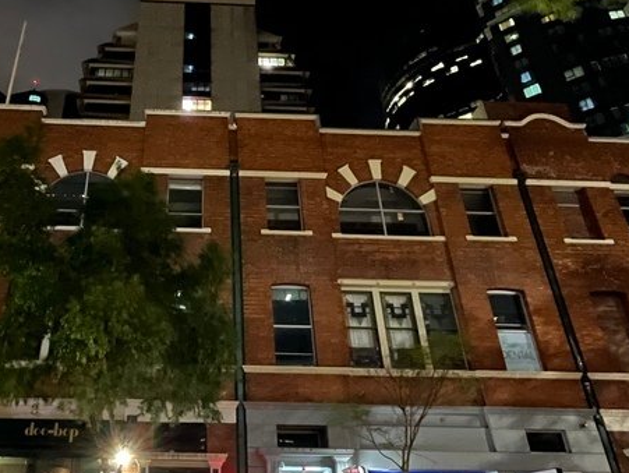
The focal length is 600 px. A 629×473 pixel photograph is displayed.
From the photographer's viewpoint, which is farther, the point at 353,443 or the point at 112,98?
the point at 112,98

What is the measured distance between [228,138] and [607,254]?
13484 millimetres

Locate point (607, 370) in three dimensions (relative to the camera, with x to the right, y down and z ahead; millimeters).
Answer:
(8428, 3930, 20520)

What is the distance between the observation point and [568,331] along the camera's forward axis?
68.3 feet

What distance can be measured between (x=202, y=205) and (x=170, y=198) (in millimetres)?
1191

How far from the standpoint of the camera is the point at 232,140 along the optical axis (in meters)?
22.0

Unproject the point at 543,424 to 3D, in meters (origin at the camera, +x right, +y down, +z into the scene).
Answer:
(6.13, 5.24, 19.01)

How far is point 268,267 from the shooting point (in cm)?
1983

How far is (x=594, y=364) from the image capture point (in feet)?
67.3

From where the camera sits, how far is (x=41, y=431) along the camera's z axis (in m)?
15.2

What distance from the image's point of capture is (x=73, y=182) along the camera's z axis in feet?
65.6

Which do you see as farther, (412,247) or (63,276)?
(412,247)

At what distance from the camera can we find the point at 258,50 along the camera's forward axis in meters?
51.2

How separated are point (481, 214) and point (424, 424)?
8272mm

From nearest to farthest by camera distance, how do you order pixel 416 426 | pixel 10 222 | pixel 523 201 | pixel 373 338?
pixel 10 222, pixel 416 426, pixel 373 338, pixel 523 201

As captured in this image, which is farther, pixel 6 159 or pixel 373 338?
pixel 373 338

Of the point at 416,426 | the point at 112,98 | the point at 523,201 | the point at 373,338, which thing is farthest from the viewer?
the point at 112,98

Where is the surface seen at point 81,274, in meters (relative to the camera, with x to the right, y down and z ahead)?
(-5.22, 0.84, 12.69)

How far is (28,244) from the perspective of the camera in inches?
488

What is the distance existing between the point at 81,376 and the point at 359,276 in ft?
34.6

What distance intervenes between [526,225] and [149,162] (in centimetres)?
1326

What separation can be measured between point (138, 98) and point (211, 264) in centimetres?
3006

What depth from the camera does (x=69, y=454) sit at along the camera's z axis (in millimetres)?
15086
